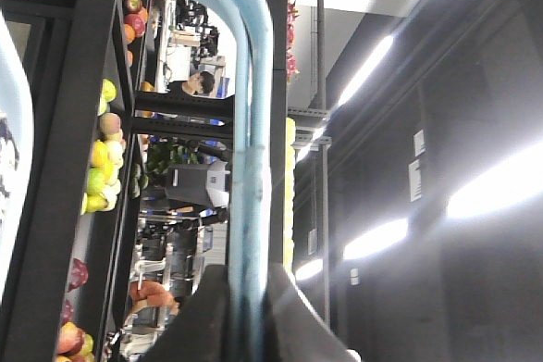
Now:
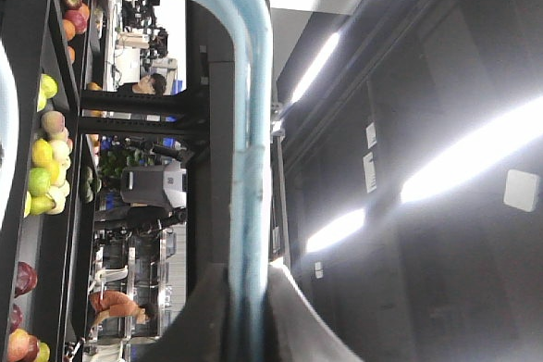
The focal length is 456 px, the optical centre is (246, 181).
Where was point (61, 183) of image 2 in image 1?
[113, 182]
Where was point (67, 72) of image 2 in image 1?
[125, 75]
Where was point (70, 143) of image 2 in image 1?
[124, 144]
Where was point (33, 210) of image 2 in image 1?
[88, 209]
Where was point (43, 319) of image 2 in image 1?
[90, 313]
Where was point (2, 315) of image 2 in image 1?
[55, 310]
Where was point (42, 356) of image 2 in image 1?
[86, 348]
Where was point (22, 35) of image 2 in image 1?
[87, 43]
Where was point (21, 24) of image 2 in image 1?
[87, 32]
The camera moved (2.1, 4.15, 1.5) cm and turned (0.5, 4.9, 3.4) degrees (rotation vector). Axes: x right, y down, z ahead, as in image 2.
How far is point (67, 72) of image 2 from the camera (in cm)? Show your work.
Match in image 1: (125, 75)
Lens distortion: small
Corrected for the turn = (125, 75) rotated by (-0.5, -4.9, -3.4) degrees = (76, 85)
Shift in y = 85 - 72 = 13 px
Pixels from centre = 85 - 181 = -96 px
Depth = (focal length · move down - pixels from centre · move ahead) / shift = (456 · 4.15 - (-96) · 1.5) / 13 = (1892.4 - (-144)) / 13 = 2036.4 / 13 = 156.6 cm
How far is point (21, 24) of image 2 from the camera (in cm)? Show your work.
Match in image 1: (87, 32)
Lens distortion: small
Corrected for the turn = (87, 32) rotated by (-0.5, -4.9, -3.4) degrees = (33, 42)
Shift in y = 42 - 24 = 18 px
Pixels from centre = 42 - 181 = -139 px
Depth = (focal length · move down - pixels from centre · move ahead) / shift = (456 · 4.15 - (-139) · 1.5) / 18 = (1892.4 - (-208.5)) / 18 = 2100.9 / 18 = 116.7 cm
